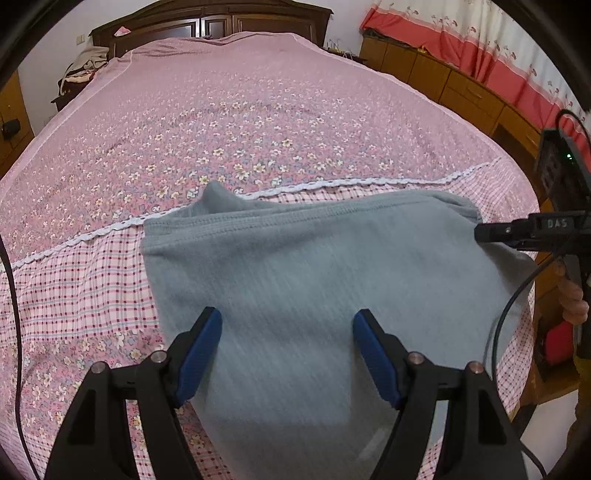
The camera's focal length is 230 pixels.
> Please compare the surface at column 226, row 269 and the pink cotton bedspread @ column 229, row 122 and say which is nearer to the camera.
the surface at column 226, row 269
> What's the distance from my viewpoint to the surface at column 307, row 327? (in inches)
about 4.3in
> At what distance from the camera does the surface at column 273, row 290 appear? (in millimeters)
about 115mm
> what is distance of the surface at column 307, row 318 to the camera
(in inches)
about 4.3in
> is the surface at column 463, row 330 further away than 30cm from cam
no
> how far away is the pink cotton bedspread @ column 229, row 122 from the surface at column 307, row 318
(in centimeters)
about 23.4cm
